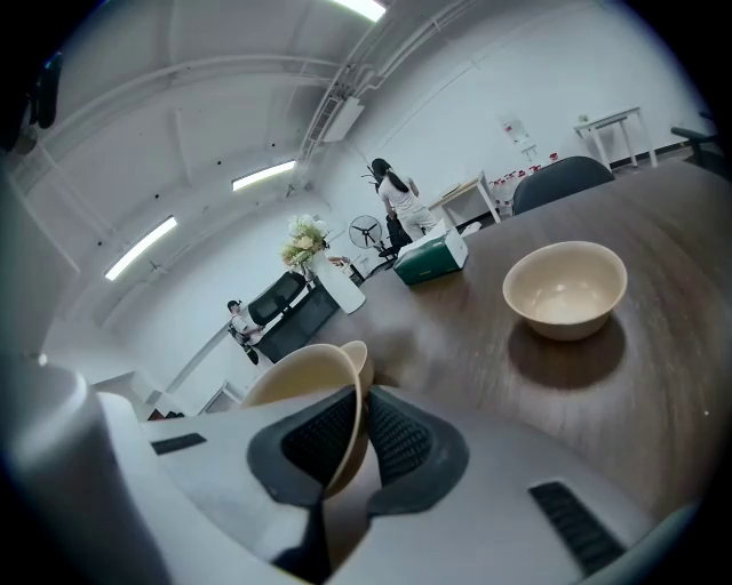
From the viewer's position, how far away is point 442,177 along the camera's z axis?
2243 millimetres

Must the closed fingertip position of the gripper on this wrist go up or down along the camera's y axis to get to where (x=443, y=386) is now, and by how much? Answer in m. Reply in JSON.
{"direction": "down", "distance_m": 0.039}

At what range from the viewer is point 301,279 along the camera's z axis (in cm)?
90.1

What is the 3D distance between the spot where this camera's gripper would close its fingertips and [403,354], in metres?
0.161

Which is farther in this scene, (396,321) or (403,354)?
(396,321)

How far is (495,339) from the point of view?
16.0cm

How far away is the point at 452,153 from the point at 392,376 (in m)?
3.062

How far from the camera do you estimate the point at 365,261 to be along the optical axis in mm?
4328

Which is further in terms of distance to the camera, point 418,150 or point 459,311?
point 418,150

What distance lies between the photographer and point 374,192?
3125mm

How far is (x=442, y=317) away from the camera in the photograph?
258 mm

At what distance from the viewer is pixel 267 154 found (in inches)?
86.00

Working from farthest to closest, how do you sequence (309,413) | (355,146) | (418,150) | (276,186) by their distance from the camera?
1. (276,186)
2. (355,146)
3. (418,150)
4. (309,413)

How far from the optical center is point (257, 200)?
284.1 centimetres

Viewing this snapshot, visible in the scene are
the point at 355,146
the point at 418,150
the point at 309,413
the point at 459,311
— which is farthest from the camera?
the point at 355,146

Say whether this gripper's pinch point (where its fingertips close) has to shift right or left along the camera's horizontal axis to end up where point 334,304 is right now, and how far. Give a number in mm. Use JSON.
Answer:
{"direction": "left", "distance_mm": 174}

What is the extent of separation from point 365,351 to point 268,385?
133mm

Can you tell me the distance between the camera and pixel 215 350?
96.17 inches

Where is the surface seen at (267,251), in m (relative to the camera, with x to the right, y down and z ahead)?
(-1.971, -0.970, 3.108)

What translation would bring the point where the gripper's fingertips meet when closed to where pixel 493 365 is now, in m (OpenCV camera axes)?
(0.131, 0.010, 0.035)

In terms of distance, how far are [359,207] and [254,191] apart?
2203mm

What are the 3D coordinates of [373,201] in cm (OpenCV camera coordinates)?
(15.1, -204.4, 328.2)

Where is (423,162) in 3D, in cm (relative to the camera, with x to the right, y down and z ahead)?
(91.3, -218.6, 224.2)

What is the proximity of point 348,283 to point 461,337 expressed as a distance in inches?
17.04

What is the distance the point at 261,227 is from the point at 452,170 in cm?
361.3

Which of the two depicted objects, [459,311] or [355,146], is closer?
[459,311]

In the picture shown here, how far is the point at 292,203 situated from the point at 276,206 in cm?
38.3
